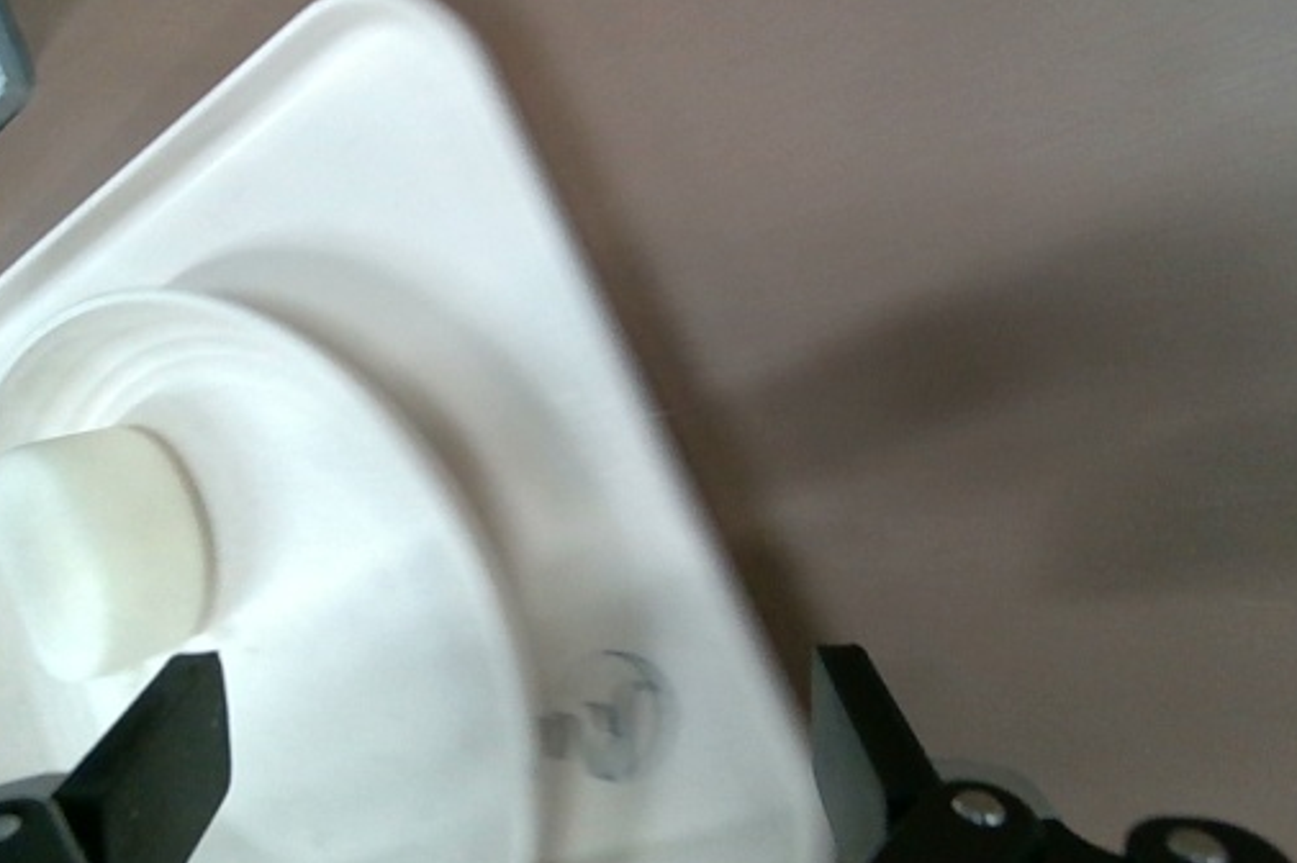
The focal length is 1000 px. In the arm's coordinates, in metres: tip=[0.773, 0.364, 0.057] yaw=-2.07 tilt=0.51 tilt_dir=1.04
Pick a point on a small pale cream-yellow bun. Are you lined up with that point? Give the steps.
Small pale cream-yellow bun: pixel (93, 517)
Where the gripper would land: (654, 564)
Gap right in the image ≈ -0.145 m
Gap up in the image ≈ -0.002 m
Image right, in the arm's axes = (cos(yaw), sin(yaw)) = (cos(-2.07), sin(-2.07)) = (-0.479, -0.878)
Image up, in the arm's axes = (-sin(yaw), cos(yaw)) = (0.878, -0.479)
Move = gap right × image right + gap up × image up = -0.145 × (-0.479, -0.878) + (-0.002) × (0.878, -0.479) = (0.068, 0.128) m
Target = tip + move = (0.773, 0.364) + (0.068, 0.128) = (0.841, 0.492) m
Length of the move = √(0.068² + 0.128²) = 0.145 m
Lined up (within 0.02 m)? 0.145 ≥ 0.02, so no
